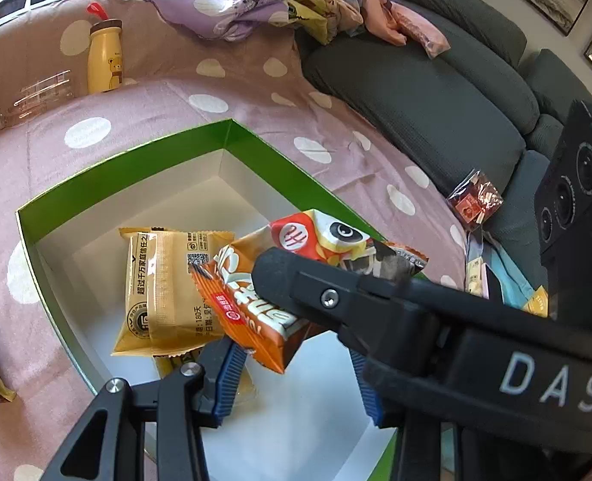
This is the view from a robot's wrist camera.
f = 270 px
[request] From this vantage point, how far off is the tan-yellow packet at (x=163, y=299)? Roughly is fine. Don't use digits.
[reply] One hundred thirty millimetres
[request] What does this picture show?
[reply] A robotic gripper holds a colorful snack packet over an open box on a cloth with pale dots, with other packets and a dark sofa nearby.
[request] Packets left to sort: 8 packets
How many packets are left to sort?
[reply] There are 8 packets left to sort.
[request] Report the depth value at the green-rimmed white box at (x=129, y=174). Roughly is fine. Don't use digits.
[reply] One hundred sixty-nine millimetres
[request] Is the grey sofa at (x=430, y=101) further away from the camera than the orange snack packet at (x=254, y=312)?
[reply] Yes
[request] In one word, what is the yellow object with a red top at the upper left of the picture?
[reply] Bottle
